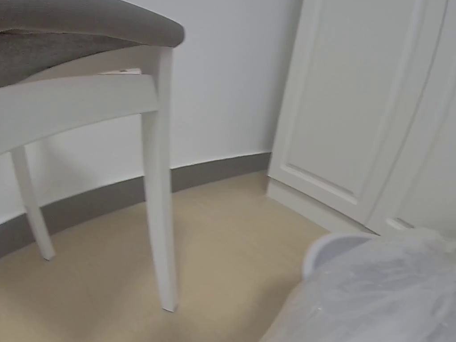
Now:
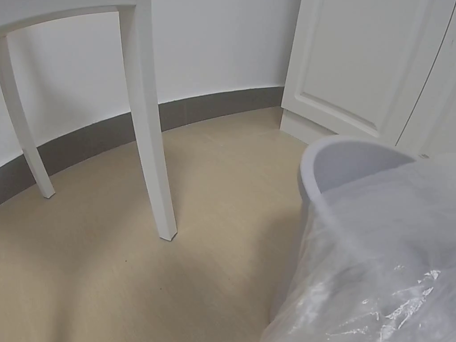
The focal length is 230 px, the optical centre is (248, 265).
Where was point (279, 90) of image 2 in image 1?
[265, 158]
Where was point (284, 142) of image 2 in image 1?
[270, 208]
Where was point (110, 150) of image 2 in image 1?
[110, 213]
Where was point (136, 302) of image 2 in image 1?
out of view
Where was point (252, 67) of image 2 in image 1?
[241, 136]
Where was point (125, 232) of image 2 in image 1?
[129, 301]
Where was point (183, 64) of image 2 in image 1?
[179, 134]
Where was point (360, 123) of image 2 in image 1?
[339, 192]
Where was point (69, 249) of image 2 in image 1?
[74, 315]
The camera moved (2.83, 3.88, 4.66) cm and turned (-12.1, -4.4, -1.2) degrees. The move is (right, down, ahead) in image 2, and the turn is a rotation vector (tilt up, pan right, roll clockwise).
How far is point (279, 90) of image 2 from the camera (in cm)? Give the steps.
Match in image 1: (265, 158)
Lens distortion: too large to triangulate
Depth by eye ≈ 85.9 cm
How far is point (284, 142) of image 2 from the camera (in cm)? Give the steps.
Match in image 1: (270, 208)
Lens distortion: too large to triangulate
Depth by eye ≈ 70.5 cm
